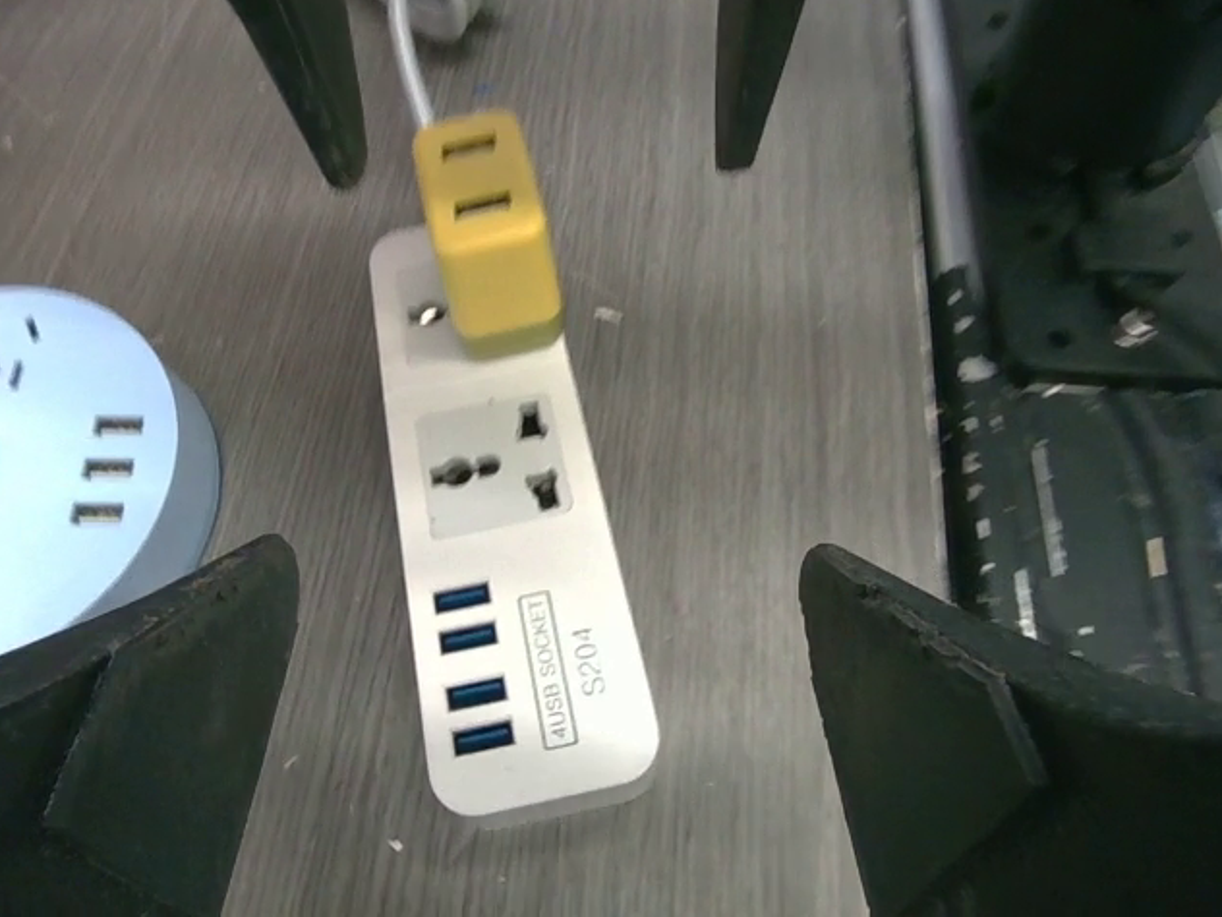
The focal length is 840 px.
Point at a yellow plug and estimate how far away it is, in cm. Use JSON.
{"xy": [480, 190], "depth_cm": 18.2}
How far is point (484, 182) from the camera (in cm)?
18.3
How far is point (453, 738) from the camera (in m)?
0.17
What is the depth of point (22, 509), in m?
0.20
